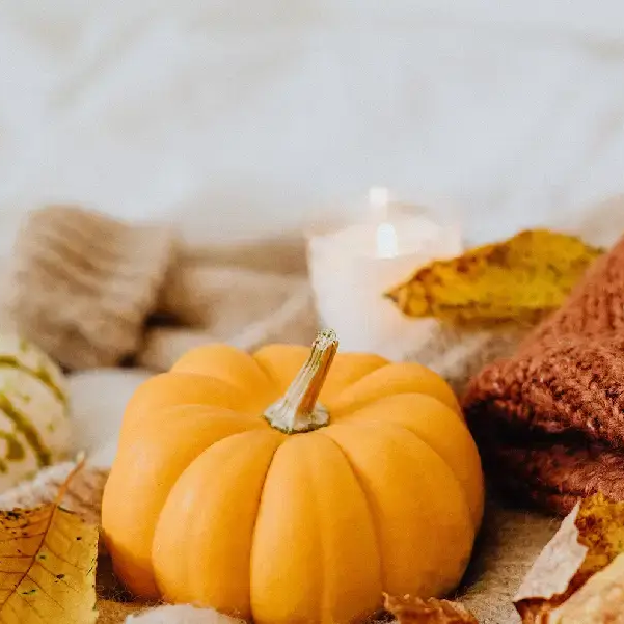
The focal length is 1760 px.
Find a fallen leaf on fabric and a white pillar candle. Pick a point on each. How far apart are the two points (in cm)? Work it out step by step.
Fallen leaf on fabric: at (497, 279), depth ≈ 56.8 cm
White pillar candle: at (376, 272), depth ≈ 57.7 cm
Offset across the image ≈ 4.0 cm
Depth offset = 57.7 - 56.8 = 0.9 cm
Straight-line distance = √(offset across the image² + depth offset²) = √(4.0² + 0.9²) = 4.1 cm
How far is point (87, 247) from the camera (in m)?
0.670
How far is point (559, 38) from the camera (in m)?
0.863
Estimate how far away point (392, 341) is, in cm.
57.5
